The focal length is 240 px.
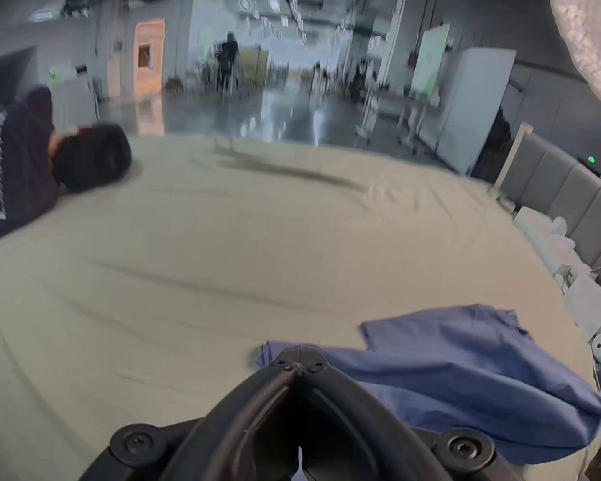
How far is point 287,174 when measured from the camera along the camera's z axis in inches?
23.28

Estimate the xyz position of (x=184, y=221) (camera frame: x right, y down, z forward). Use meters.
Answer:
(-0.207, -0.035, 0.393)

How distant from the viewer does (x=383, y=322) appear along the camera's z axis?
292mm

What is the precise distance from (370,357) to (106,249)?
1.386 feet

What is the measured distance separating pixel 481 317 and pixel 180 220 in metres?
0.540

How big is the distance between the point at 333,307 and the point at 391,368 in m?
0.110

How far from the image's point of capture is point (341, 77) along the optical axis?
5138 mm

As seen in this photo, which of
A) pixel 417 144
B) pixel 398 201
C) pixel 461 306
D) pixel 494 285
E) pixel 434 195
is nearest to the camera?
pixel 461 306

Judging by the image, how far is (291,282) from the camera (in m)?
0.325

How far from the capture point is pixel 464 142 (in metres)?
2.344

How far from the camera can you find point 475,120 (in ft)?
6.854

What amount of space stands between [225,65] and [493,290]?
6.220 m

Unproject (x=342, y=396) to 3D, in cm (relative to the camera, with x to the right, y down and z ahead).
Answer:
(1.3, 5.1, 6.6)

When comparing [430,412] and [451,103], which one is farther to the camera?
[451,103]

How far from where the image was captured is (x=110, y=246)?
31.8 cm

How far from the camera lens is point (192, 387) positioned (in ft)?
0.644

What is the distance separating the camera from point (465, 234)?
19.90 inches

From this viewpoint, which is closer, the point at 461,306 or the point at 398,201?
the point at 461,306

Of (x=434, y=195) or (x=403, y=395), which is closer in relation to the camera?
(x=403, y=395)

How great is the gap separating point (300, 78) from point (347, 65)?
1.272 meters

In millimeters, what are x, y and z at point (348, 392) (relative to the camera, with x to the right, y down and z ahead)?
(15, 51, 67)

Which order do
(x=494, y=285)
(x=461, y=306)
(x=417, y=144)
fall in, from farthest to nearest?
1. (x=417, y=144)
2. (x=494, y=285)
3. (x=461, y=306)

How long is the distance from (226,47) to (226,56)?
0.256 metres
